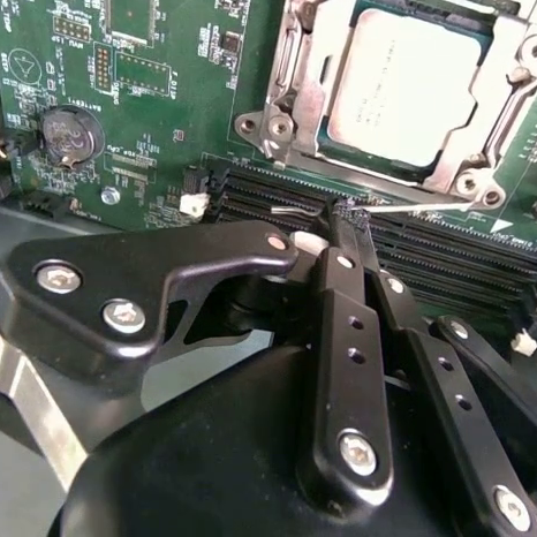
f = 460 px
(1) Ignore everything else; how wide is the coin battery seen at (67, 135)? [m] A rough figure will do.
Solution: 0.02 m.
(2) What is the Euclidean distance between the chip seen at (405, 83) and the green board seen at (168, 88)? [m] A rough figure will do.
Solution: 0.08 m.
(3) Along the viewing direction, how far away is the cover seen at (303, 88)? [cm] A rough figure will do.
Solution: 15 cm.
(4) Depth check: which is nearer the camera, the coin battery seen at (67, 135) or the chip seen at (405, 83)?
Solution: The chip.
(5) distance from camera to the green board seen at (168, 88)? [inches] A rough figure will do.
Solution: 6 in.
